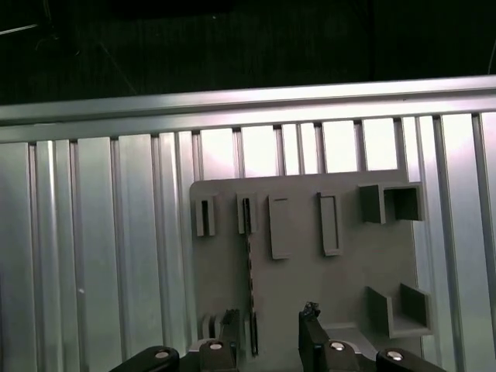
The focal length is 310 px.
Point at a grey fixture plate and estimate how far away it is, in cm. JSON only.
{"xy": [297, 270], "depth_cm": 28.7}
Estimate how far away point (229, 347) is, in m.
0.11
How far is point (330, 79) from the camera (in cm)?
110.4
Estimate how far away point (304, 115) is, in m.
0.30
